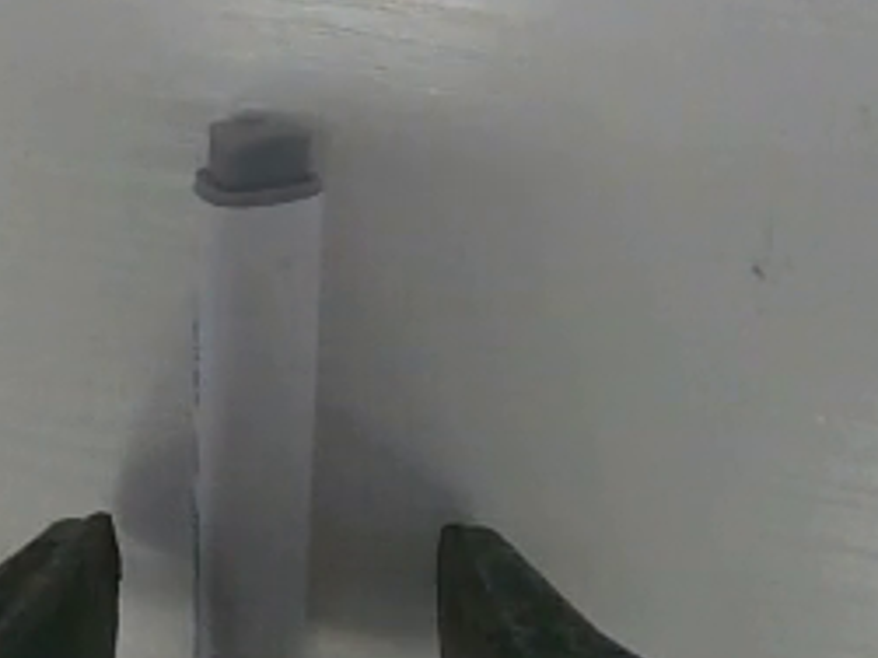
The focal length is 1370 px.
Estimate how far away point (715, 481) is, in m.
0.141
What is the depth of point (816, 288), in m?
0.133
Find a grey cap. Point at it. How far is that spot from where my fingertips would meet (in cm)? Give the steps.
Where the fingertips would meet: pixel (274, 543), depth ≈ 14.9 cm
Grey cap: pixel (260, 148), depth ≈ 13.6 cm
Forward = object depth - fingertip depth = 13.6 - 14.9 = -1.3 cm
Right of the fingertips ≈ -0.1 cm
Down from the fingertips ≈ -4.1 cm
Total distance = √(forward² + right² + down²) = √((-1.3)² + (-0.1)² + (-4.1)²) = 4.3 cm
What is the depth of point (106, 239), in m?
0.145
